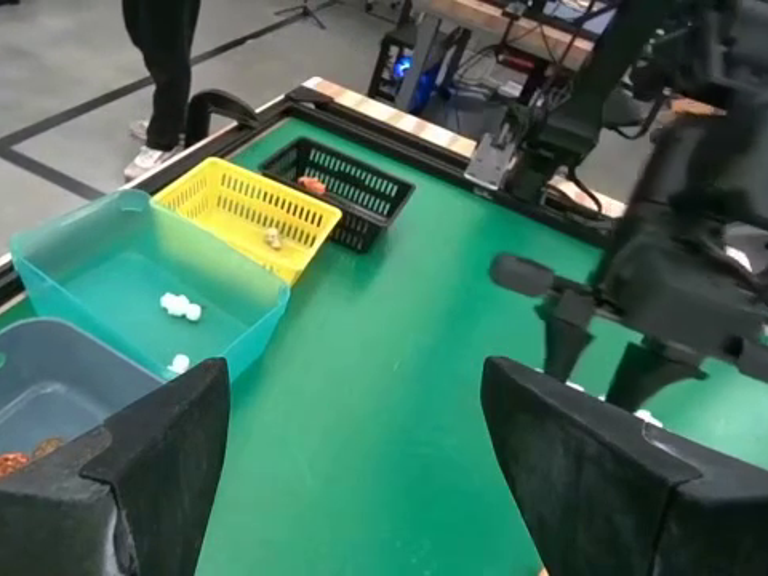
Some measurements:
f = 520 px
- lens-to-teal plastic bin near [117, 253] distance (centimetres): 49
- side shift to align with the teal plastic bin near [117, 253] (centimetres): left 19
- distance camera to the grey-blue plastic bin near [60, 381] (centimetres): 37
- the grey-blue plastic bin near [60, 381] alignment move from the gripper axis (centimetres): left 19, down 13
